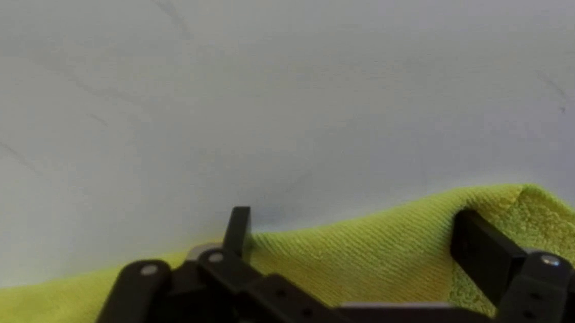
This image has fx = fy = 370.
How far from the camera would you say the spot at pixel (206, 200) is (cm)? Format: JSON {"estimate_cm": 16.1}
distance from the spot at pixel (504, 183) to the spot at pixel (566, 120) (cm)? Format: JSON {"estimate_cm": 3.4}
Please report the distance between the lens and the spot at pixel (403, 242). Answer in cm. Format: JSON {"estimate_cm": 14.9}
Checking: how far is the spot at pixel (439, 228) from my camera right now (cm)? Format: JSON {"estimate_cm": 15.0}
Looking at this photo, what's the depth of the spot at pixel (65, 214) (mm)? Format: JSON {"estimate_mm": 165}
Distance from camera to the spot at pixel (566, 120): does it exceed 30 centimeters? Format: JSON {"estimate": false}
